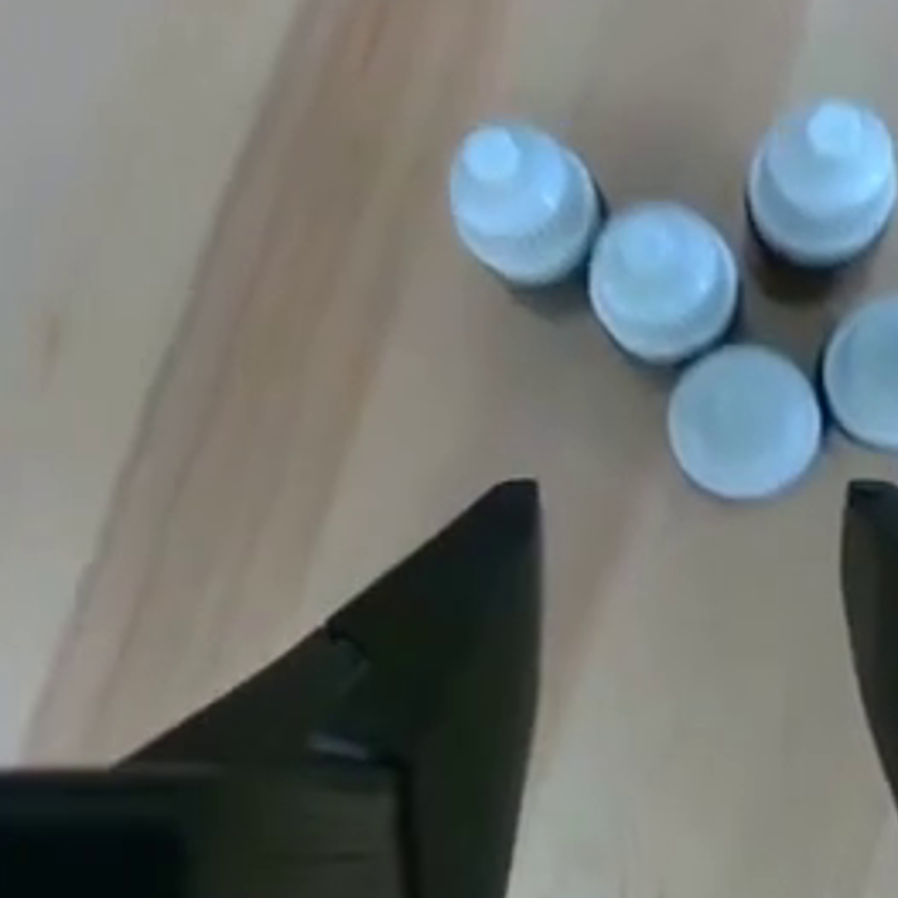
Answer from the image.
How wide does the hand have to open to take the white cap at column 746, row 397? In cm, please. 1.7
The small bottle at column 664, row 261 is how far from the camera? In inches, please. 5.0
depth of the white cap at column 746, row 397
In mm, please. 124
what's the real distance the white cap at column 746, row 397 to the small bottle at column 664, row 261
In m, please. 0.018
